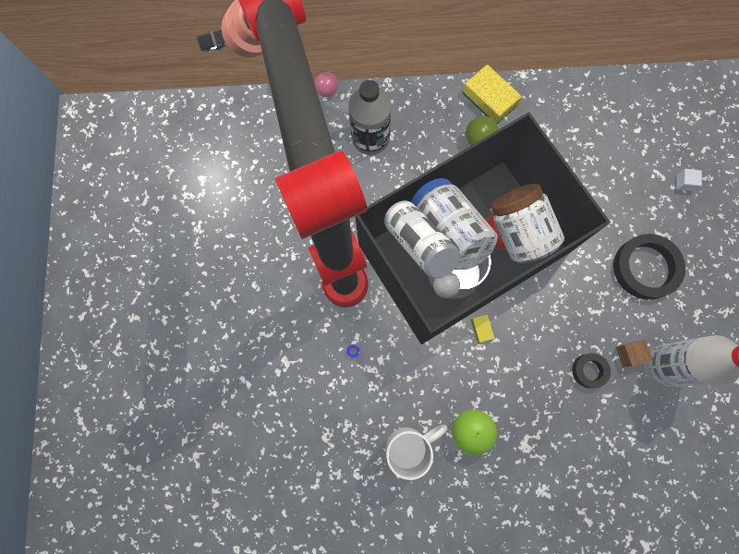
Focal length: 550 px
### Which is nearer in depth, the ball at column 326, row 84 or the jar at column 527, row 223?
jar

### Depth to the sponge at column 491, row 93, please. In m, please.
0.973

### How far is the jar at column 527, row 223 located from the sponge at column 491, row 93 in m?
0.300

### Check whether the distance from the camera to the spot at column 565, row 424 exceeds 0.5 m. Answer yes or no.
yes

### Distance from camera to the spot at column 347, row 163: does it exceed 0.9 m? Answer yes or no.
no

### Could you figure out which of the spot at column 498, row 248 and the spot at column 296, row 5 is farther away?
spot at column 498, row 248

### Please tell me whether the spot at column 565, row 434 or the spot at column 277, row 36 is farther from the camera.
spot at column 565, row 434

